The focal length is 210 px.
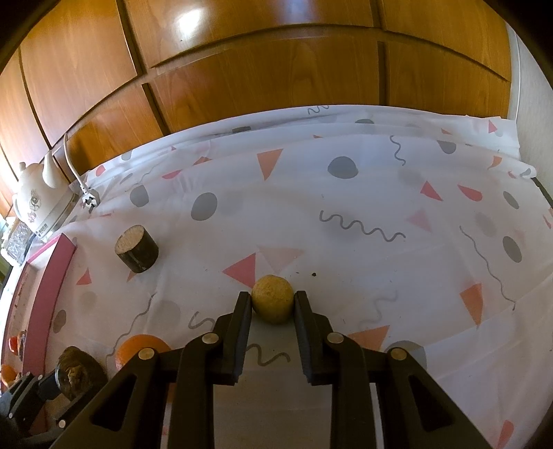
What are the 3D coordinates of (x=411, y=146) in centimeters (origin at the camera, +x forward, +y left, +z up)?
(16.7, -14.3, 9.6)

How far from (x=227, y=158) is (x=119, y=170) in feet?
0.915

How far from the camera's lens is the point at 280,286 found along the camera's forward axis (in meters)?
0.112

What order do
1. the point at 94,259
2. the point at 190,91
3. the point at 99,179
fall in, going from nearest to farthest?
the point at 94,259 < the point at 190,91 < the point at 99,179

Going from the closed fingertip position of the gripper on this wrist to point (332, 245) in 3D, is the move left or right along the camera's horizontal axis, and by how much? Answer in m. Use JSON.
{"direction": "right", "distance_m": 0.040}

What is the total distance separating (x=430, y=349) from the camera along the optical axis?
82mm

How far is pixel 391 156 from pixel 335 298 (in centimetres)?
15.5

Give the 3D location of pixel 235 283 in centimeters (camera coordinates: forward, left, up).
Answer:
(13.6, 2.4, -2.8)

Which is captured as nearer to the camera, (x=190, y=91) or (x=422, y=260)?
(x=422, y=260)

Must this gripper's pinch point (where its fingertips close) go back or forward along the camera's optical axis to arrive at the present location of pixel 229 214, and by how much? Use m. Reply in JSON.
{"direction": "forward", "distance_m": 0.049}

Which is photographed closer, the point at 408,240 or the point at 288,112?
the point at 408,240

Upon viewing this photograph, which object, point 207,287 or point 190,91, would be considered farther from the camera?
point 190,91

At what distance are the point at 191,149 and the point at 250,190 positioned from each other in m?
0.158

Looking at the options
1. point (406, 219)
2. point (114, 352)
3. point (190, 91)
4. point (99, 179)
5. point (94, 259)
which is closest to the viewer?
point (114, 352)

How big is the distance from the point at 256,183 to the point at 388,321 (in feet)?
0.518

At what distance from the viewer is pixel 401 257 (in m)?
0.123

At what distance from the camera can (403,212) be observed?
0.146 meters

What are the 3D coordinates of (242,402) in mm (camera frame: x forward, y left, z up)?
(86, 15, -83)

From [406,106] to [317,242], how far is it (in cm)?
31.9

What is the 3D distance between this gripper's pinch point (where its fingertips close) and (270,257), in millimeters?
29

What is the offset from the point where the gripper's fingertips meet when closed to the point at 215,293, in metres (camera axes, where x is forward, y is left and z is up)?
(0.004, 0.038, 0.002)

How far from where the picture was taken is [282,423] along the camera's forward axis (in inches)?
2.96

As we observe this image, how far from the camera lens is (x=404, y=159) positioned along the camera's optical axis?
0.566 feet

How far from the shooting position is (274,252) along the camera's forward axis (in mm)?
146

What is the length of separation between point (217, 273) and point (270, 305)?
0.053m

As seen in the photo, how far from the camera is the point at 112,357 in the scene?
0.341ft

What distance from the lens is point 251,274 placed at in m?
0.138
